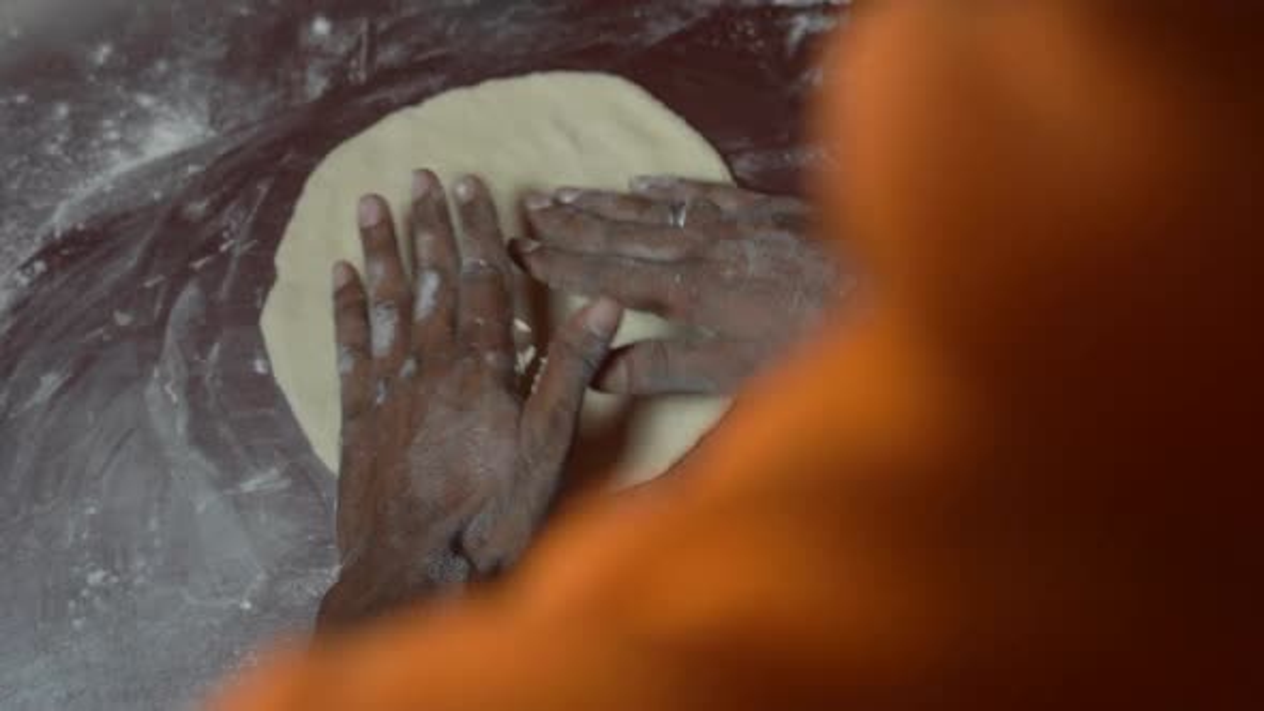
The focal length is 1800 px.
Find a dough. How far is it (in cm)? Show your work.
Location: (510, 163)
Edges: (279, 279), (729, 176)
Size in the image = √((729 − 279)² + (279 − 176)²) = 462 px
Physical size ≈ 20.0 cm
Distance from the camera = focal length × physical size ÷ size in the image = 1800 × 20.0 ÷ 462 = 77.9 cm
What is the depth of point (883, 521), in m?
0.562
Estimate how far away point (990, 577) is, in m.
0.543
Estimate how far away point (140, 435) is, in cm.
76.2
